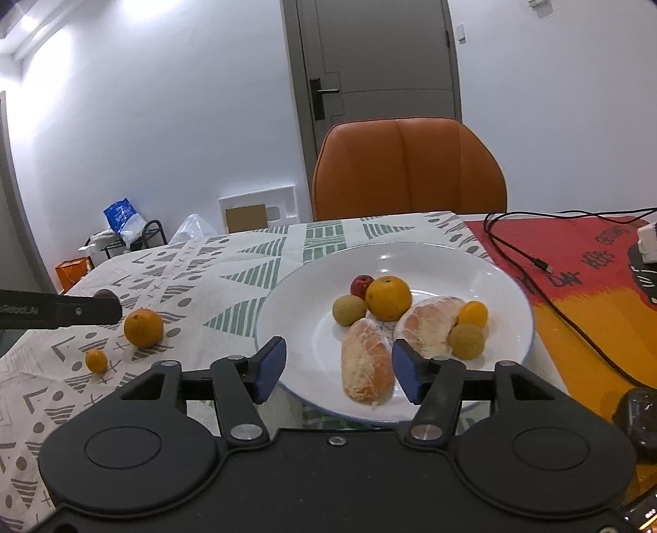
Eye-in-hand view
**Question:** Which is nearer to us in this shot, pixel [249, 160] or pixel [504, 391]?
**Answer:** pixel [504, 391]

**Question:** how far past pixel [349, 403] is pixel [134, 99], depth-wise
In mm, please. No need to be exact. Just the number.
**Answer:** 1167

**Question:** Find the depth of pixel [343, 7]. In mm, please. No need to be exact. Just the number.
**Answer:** 1153

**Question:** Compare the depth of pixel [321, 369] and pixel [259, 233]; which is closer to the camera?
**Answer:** pixel [321, 369]

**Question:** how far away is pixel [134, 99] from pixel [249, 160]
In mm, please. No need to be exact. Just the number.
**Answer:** 895

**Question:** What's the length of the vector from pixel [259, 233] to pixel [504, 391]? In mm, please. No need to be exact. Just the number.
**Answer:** 459

